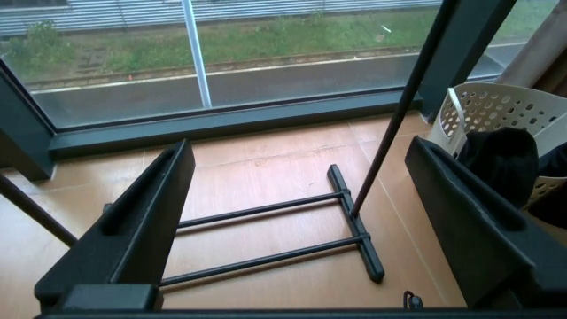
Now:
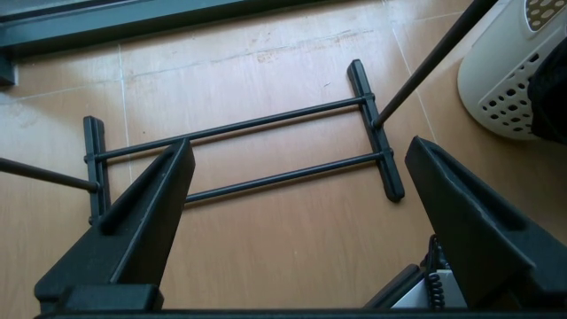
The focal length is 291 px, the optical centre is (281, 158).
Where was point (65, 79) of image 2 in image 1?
[94, 175]
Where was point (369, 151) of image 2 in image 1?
[350, 236]
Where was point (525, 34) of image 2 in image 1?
[445, 140]
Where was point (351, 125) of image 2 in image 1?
[333, 215]
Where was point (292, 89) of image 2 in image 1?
[283, 186]
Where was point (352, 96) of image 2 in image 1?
[332, 191]
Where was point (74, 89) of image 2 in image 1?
[100, 183]
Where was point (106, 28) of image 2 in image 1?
[137, 139]
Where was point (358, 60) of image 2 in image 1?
[335, 165]
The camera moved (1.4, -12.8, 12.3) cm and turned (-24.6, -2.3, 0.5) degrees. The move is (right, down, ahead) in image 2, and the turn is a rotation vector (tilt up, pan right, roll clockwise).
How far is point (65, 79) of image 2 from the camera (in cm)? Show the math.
Match in image 1: (94, 175)
Lens distortion: small
With the camera's turn undone = (94, 175) rotated by (24.6, 2.3, -0.5) degrees = (98, 48)
Disparity in x = 98 - 65 = 33 px
Pixels from centre = 98 - 281 = -183 px
Depth = (focal length × move right - pixels from centre × move ahead) / disparity = (291 × 1.4 - (-183) × 12.3) / 33 = (407.4 - (-2250.9)) / 33 = 2658.3 / 33 = 80.6 cm
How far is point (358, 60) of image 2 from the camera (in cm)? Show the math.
Match in image 1: (335, 165)
Lens distortion: small
With the camera's turn undone = (335, 165) rotated by (24.6, 2.3, -0.5) degrees = (352, 32)
Disparity in y = 32 - 60 = -28 px
Pixels from centre = 32 - 158 = -126 px
Depth = (focal length × move down - pixels from centre × move ahead) / disparity = (291 × (-12.8) - (-126) × 12.3) / (-28) = (-3724.8 - (-1549.8)) / (-28) = -2175 / (-28) = 77.7 cm
